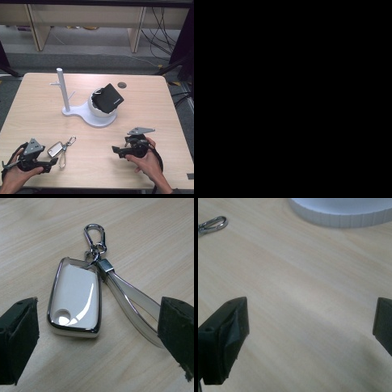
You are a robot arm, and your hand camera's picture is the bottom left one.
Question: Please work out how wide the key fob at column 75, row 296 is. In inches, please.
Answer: 1.6 inches

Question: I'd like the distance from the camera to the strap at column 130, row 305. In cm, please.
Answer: 13.7 centimetres

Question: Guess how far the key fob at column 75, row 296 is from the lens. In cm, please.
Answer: 14.0 centimetres

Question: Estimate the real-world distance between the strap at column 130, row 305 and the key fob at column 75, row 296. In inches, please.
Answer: 1.7 inches

